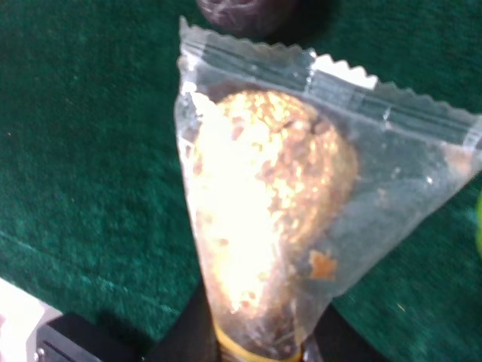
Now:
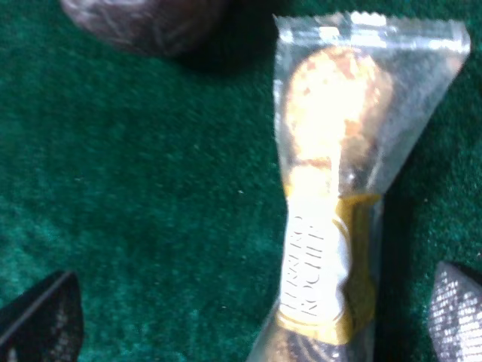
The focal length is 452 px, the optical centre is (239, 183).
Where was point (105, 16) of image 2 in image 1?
[230, 15]
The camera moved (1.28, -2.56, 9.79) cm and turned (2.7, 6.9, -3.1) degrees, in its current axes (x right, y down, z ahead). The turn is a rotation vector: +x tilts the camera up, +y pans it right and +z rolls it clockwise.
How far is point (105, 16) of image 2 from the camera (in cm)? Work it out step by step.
Match in image 1: (230, 15)
Lens distortion: small
Corrected for the turn = (230, 15) rotated by (-2.7, -6.9, 3.1) degrees = (184, 36)
Disparity in x = 184 - 105 = 79 px
Pixels from centre = 184 - 239 = -55 px
Depth = (focal length * move right - pixels from centre * move ahead) / disparity = (452 * 1.28 - (-55) * 9.79) / 79 = (578.56 - (-538.45)) / 79 = 1117.01 / 79 = 14.1 cm
